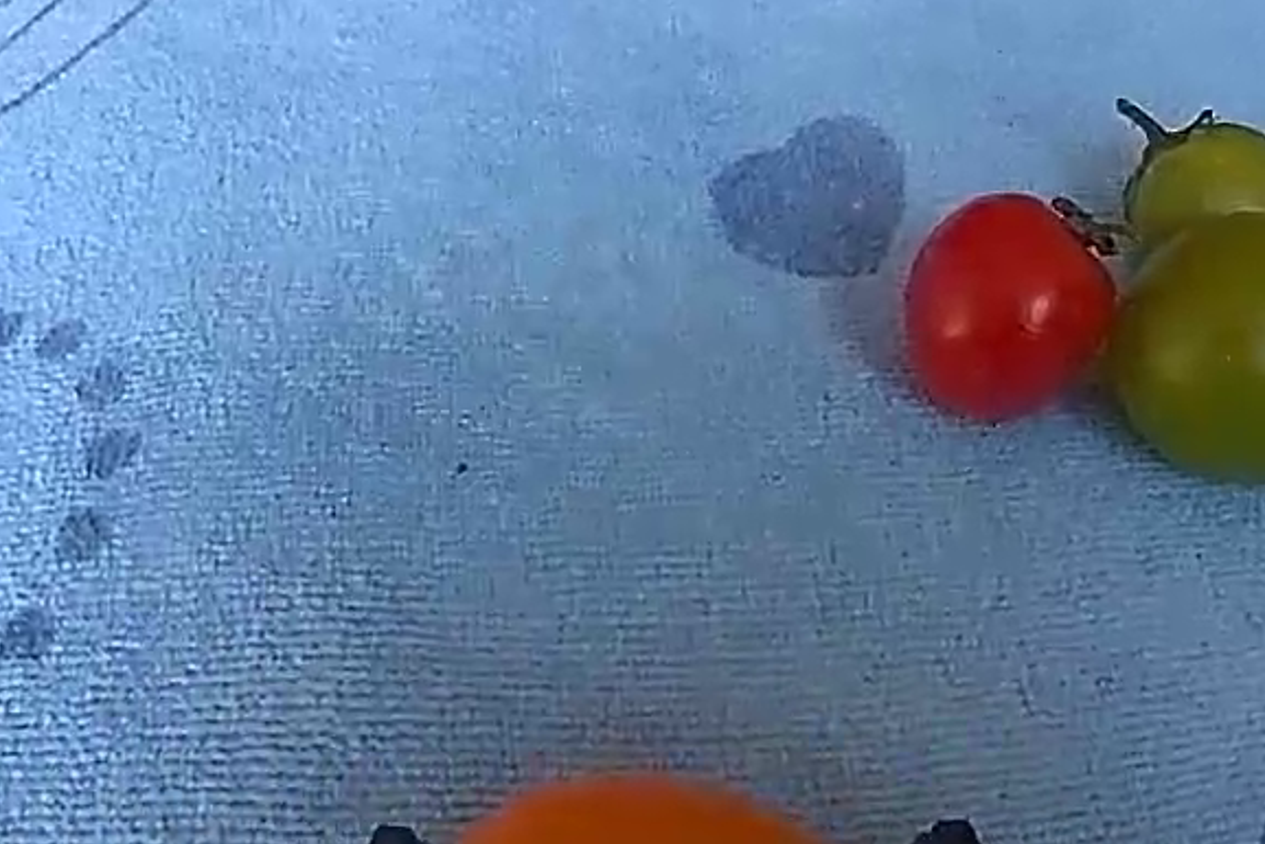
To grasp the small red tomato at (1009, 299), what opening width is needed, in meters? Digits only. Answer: 0.028
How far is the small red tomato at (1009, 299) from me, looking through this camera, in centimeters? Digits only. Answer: 15.8
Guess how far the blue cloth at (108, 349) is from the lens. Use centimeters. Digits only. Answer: 17.3
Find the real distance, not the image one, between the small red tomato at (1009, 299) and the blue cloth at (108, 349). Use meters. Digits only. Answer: 0.119
